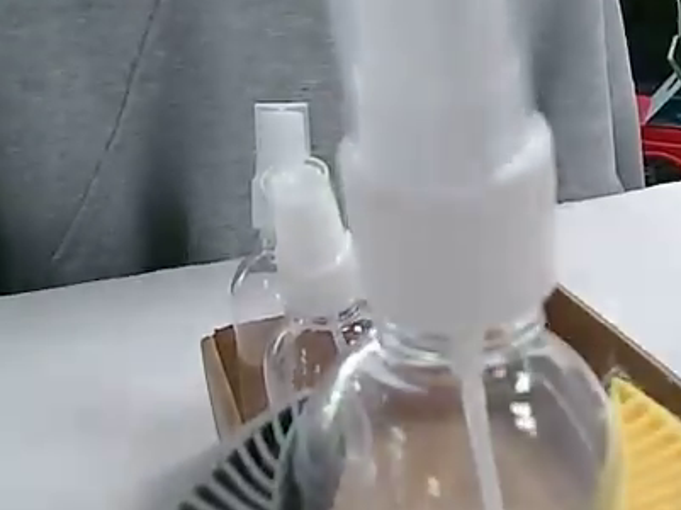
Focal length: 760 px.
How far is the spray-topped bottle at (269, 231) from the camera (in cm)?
27.5
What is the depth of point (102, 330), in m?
0.434
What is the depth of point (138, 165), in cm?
48.9
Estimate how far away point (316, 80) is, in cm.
48.6
